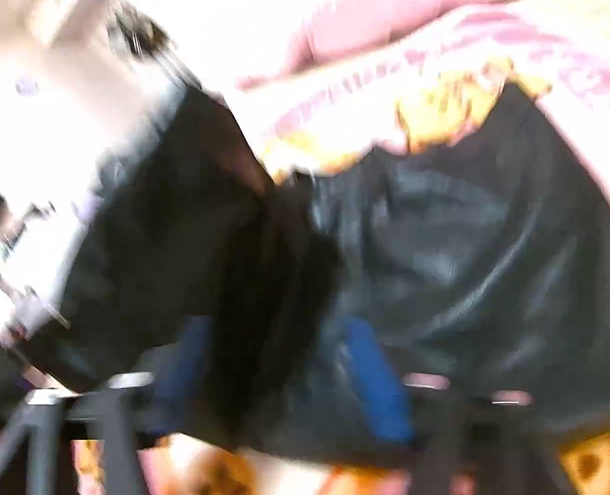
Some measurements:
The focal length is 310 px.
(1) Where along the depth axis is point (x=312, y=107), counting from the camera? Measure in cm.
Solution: 53.2 centimeters
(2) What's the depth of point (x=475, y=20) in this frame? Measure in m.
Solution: 0.383 meters
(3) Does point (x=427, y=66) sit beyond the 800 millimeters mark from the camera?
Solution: no
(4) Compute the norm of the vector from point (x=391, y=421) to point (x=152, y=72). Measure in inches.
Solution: 145.8 inches
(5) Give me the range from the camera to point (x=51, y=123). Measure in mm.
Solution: 1776 millimeters
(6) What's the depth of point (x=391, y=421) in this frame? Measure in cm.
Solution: 6.6 centimeters
